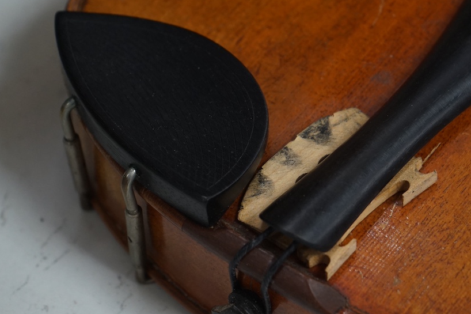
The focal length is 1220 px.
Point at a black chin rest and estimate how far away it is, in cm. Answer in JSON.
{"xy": [165, 107], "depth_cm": 36.6}
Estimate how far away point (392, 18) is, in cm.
40.9
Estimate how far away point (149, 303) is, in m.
0.410
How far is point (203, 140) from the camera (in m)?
0.358
